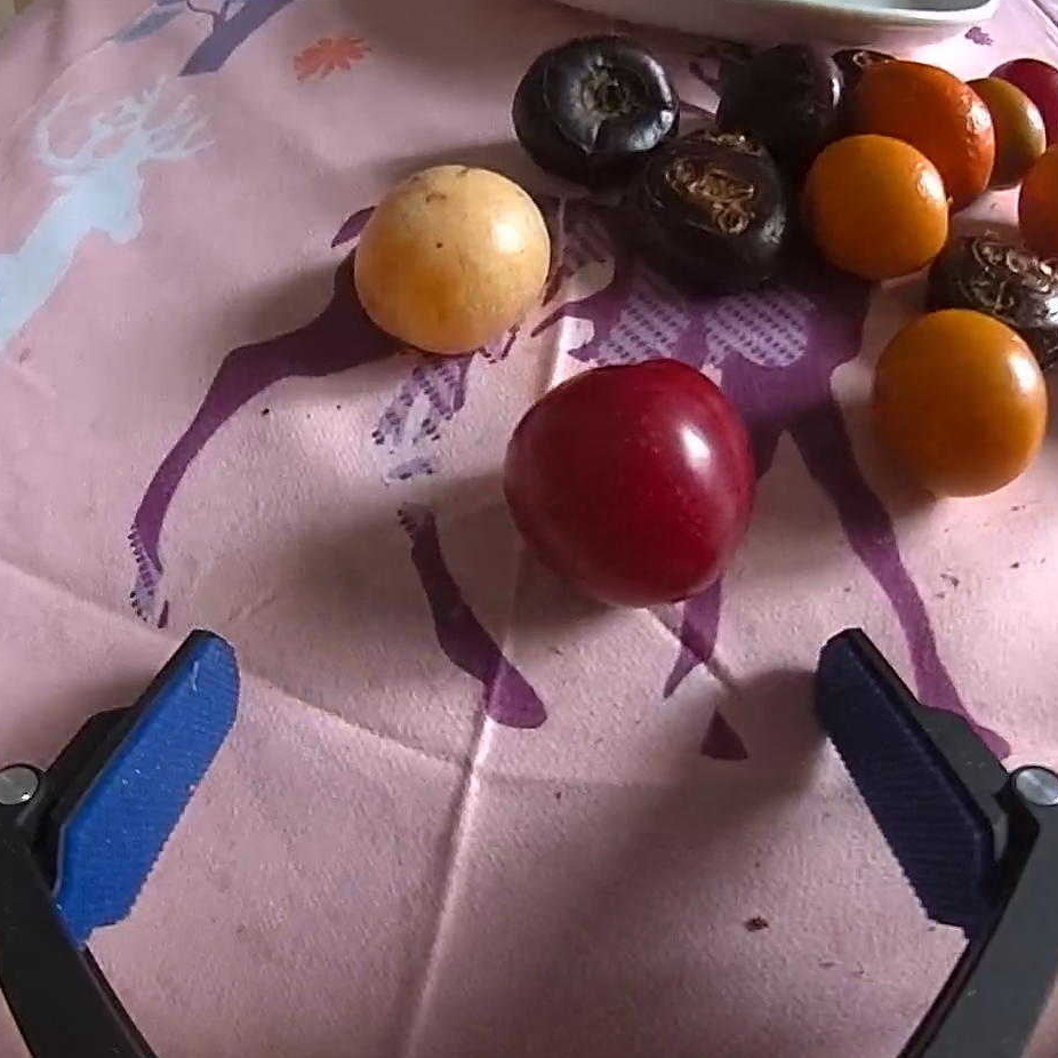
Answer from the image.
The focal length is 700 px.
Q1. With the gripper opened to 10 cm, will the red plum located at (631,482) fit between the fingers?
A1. yes

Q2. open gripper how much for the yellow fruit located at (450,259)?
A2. 4.2 cm

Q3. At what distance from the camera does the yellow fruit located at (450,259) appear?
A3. 13.4 cm

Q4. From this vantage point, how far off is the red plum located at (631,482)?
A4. 9.7 cm

